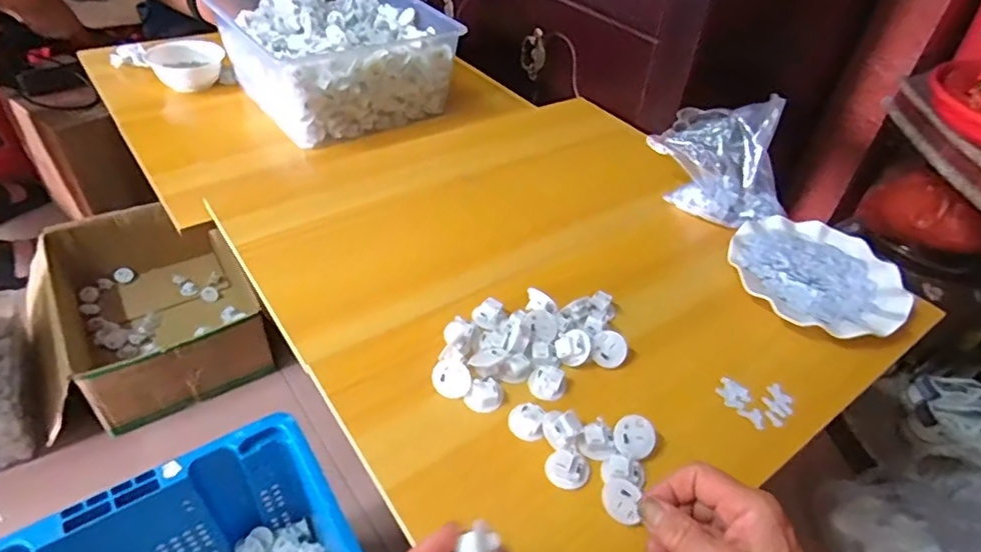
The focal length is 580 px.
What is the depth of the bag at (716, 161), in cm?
70.6
